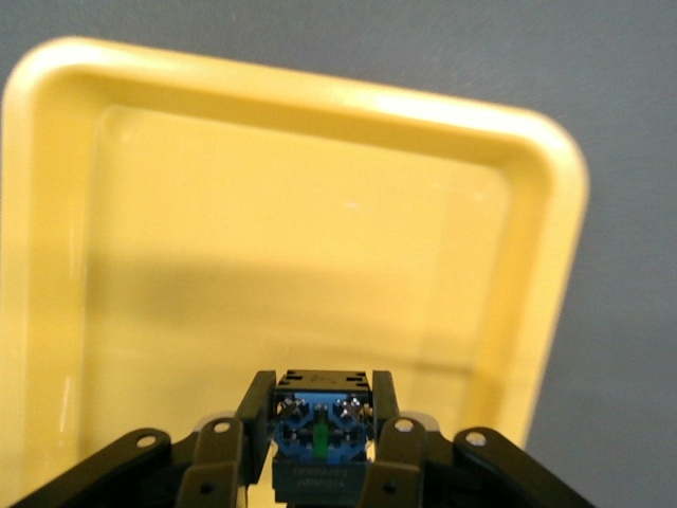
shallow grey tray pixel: No shallow grey tray visible
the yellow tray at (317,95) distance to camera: 7 in
